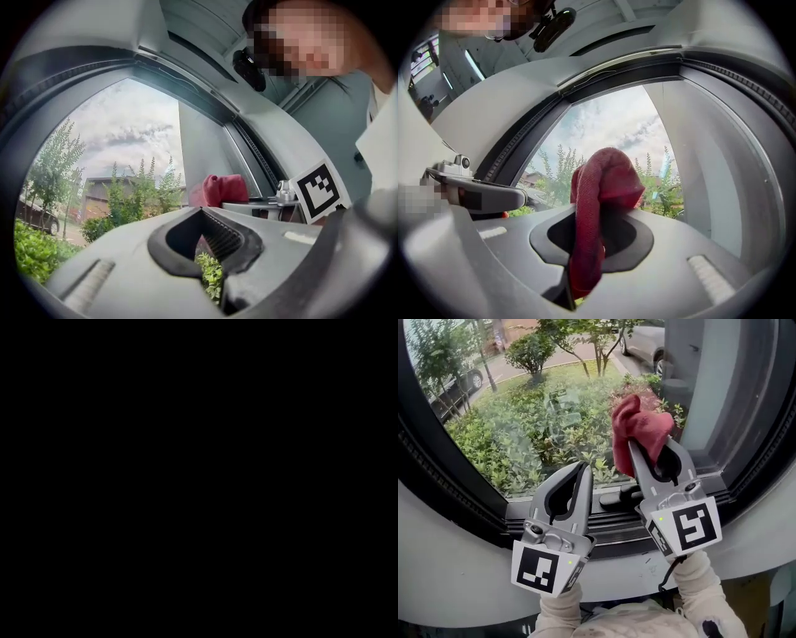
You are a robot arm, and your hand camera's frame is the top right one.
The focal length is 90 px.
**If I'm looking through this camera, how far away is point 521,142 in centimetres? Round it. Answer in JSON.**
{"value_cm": 30}

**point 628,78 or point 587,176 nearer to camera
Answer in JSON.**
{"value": "point 587,176"}

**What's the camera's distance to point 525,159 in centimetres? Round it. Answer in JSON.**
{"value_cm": 31}

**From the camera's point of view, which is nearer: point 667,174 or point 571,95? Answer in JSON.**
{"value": "point 571,95"}

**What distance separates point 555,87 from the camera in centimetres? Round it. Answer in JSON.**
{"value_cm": 49}

